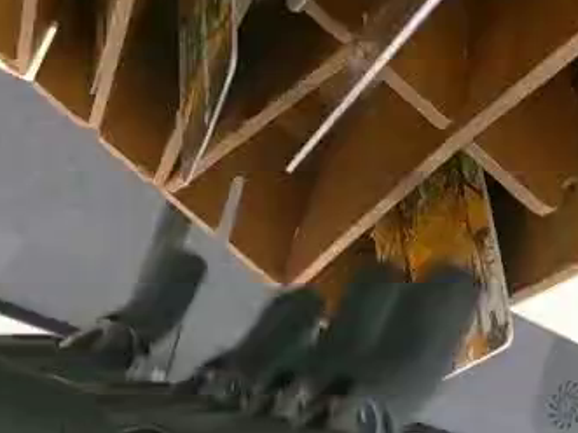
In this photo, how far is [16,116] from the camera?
185.7cm

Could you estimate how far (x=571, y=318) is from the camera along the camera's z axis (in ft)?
1.57

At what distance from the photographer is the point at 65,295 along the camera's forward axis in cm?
286.3

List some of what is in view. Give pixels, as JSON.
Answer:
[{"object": "card", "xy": [447, 236]}]

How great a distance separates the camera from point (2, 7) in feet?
0.82

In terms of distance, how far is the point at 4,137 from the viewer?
6.405 ft
